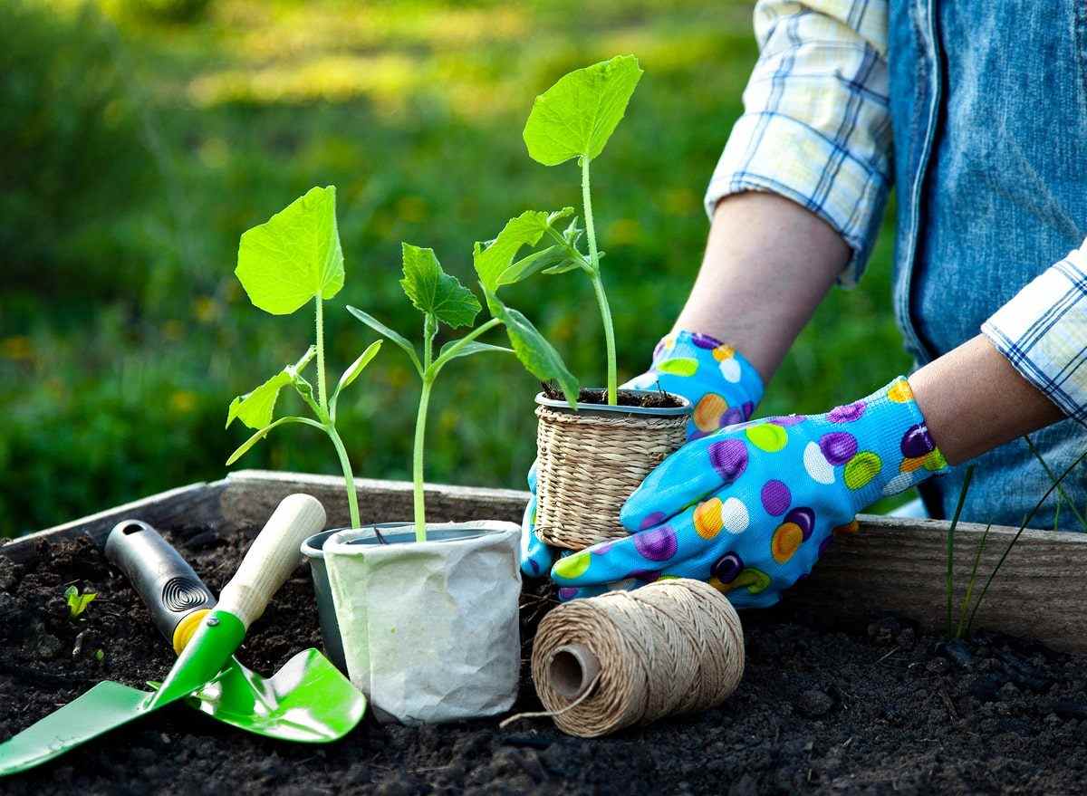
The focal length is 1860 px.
Operator: depth from camera for the crumpled paper pot at (430, 618)
Round it. Say it as you would aloud.
Robot: Thirty-eight inches.
Operator: How wide must the gripper open to fit around the green garden trowel at (235, 685)? Round it. Say it as you would aloud.
Robot: Three inches.
Operator: How about the crumpled paper pot at (430, 618), does it exceed 3 inches across? True or false?
Robot: True.
Operator: Would the jute twine at (641, 655) go between two walls 5.2 inches apart? True or false?
Robot: True.
Operator: real length of the blue polka dot glove at (760, 502)? Round it. Say it as you would aloud.
Robot: Nine inches.
Operator: How long is the small sprout in soil at (582, 140) in reality? Round it. Say it as you would aloud.
Robot: Seven inches.
Operator: What's the actual width across the blue polka dot glove at (760, 502)? Round it. Say it as you would aloud.
Robot: Four inches.
Operator: Tell me the actual length of the jute twine at (641, 655). Round it. Say it as you would aloud.
Robot: Four inches.
